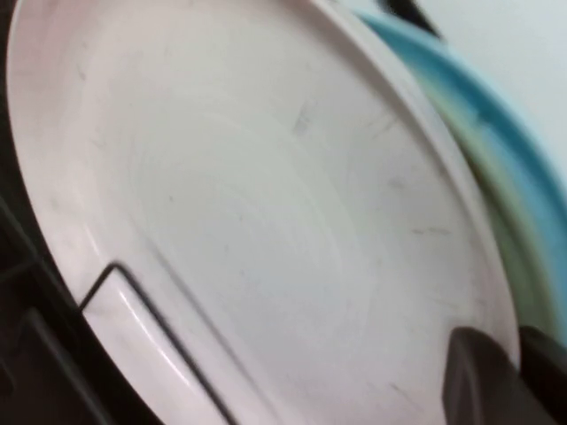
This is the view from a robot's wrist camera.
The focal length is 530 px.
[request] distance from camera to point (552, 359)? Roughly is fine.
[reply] Close to 10 cm.
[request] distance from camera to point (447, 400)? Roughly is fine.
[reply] Close to 11 cm.
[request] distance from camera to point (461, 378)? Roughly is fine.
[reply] Close to 10 cm.
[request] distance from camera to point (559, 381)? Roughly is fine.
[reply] Close to 9 cm.
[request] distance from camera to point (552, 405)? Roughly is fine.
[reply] Close to 9 cm.
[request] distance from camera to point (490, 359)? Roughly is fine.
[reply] Close to 10 cm.
